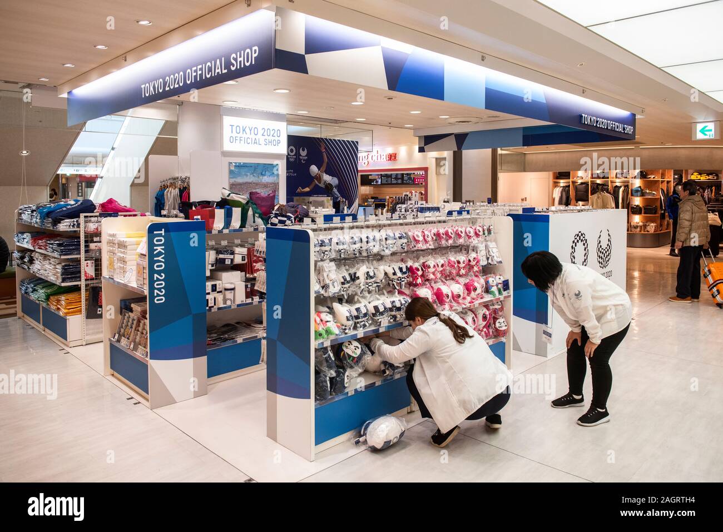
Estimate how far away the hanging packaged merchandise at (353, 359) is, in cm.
381.8
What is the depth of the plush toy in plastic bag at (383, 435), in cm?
361.3
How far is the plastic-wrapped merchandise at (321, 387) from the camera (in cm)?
360.0
